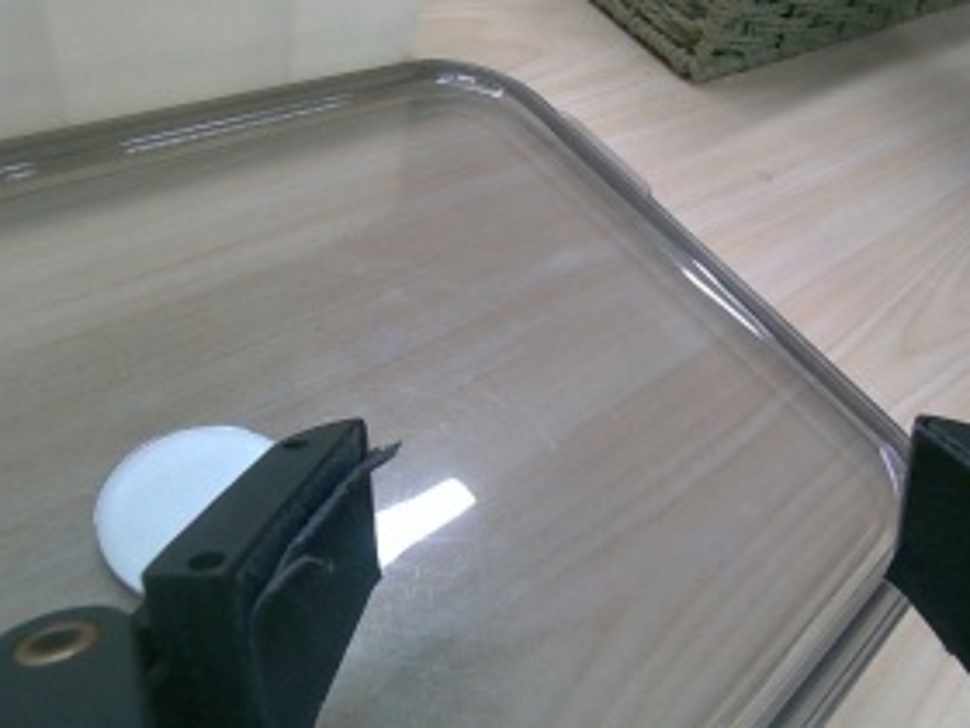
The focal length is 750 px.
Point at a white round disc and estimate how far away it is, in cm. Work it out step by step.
Position in the image: (174, 476)
Endpoints: (104, 555), (221, 427)
Span in the image = √((221 − 104)² + (555 − 427)²) = 173 px
Real span ≈ 3.0 cm
Depth = focal length × real span ÷ span in the image = 750 × 3.0 ÷ 173 = 13.0 cm
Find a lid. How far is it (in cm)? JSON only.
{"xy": [292, 258], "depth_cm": 18.1}
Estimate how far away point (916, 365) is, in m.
0.235
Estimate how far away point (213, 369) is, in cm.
15.7
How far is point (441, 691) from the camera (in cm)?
13.5
